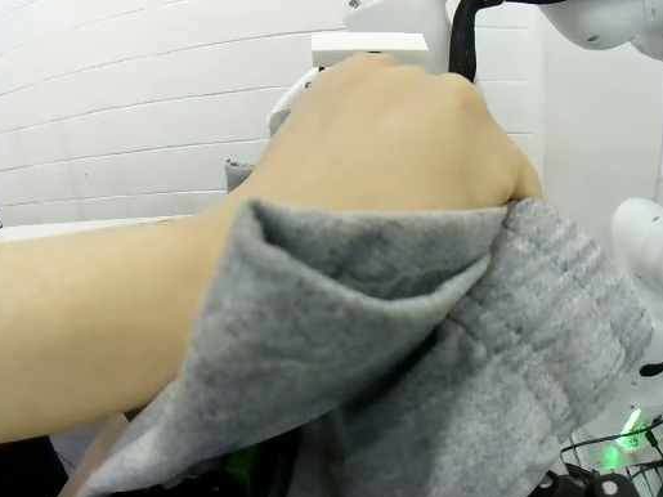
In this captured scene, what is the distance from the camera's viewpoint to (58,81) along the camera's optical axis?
176.7 centimetres

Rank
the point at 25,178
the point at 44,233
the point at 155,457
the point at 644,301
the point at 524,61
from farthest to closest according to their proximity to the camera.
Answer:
the point at 25,178 → the point at 524,61 → the point at 44,233 → the point at 644,301 → the point at 155,457

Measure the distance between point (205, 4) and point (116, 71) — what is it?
48.2 centimetres

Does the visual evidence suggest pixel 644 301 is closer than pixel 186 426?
No

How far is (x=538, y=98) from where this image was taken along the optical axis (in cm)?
170.7

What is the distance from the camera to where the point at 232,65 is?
1.732 metres

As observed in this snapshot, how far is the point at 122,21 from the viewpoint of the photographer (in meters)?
1.667

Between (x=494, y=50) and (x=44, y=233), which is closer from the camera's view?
(x=44, y=233)

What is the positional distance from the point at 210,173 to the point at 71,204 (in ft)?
2.461

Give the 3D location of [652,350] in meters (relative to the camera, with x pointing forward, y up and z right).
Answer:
(0.567, -0.146, 0.481)

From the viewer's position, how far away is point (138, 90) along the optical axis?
177.8 centimetres

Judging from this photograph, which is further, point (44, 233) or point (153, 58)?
point (153, 58)

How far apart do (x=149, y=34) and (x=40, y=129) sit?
723 millimetres

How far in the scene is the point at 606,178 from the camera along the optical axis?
68.02 inches

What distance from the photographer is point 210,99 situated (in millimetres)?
1781

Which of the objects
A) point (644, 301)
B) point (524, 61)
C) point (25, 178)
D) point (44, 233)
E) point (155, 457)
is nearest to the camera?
point (155, 457)

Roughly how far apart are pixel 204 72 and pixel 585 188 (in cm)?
165.1

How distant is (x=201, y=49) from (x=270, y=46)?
0.938 ft

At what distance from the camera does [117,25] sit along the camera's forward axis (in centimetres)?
167.2

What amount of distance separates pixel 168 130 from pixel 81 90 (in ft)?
1.543

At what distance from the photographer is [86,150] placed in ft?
6.174

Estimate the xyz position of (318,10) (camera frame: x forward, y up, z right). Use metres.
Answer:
(1.649, 0.922, -0.038)

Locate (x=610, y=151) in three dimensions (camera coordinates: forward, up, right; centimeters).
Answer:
(167.6, 40.9, 117.0)
